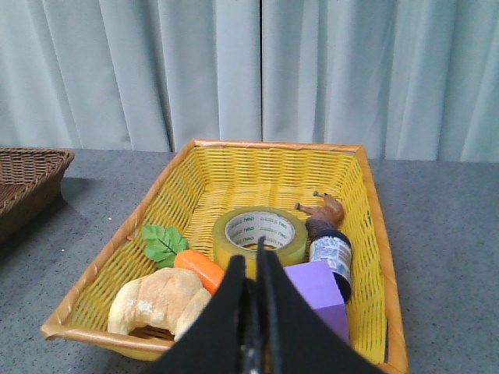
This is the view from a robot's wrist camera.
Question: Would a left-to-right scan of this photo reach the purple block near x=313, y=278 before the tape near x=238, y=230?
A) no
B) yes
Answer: A)

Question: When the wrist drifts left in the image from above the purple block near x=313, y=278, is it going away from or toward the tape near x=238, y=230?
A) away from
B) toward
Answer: B)

